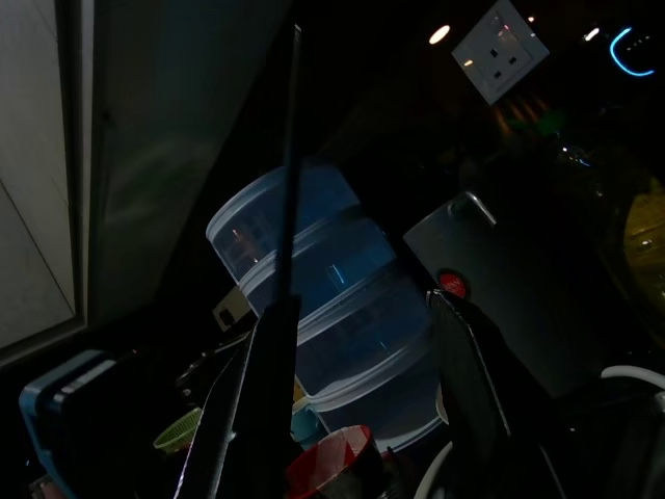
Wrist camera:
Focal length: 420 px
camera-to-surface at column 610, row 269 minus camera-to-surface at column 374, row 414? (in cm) about -12.0 cm
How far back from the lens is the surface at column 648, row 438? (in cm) about 35.6 cm
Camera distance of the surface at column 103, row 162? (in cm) about 63.2 cm
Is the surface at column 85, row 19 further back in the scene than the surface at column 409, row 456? nope
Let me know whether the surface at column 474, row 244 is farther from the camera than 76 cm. nope
